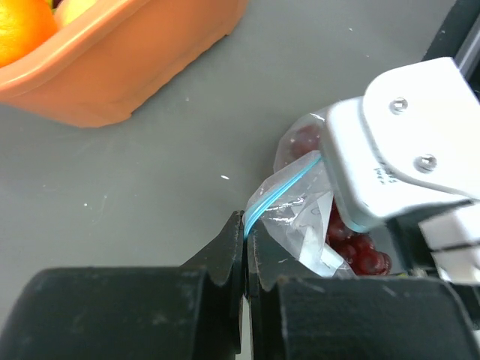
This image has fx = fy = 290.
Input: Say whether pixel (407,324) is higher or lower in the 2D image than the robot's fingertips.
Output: Lower
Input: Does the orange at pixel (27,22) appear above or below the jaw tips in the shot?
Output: Above
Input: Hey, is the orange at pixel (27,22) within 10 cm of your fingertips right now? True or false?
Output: False
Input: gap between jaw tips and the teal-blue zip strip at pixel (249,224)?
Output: 0.9 in
